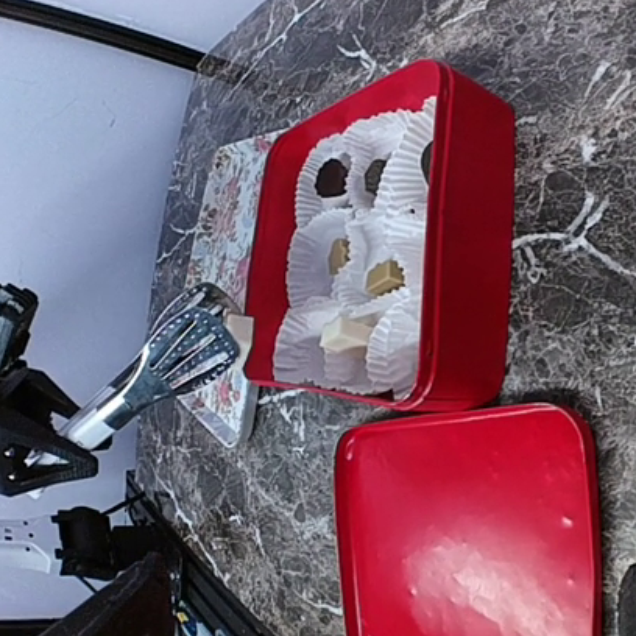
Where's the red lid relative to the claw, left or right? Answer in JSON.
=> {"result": "right"}
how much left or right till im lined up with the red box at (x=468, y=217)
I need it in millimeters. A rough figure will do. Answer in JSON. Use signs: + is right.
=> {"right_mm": 35}
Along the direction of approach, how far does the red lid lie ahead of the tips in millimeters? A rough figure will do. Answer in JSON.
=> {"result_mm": 144}
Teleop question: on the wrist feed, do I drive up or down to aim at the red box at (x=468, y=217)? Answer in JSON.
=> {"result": "up"}
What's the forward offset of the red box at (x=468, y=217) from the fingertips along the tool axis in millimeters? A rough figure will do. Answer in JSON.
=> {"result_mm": 190}
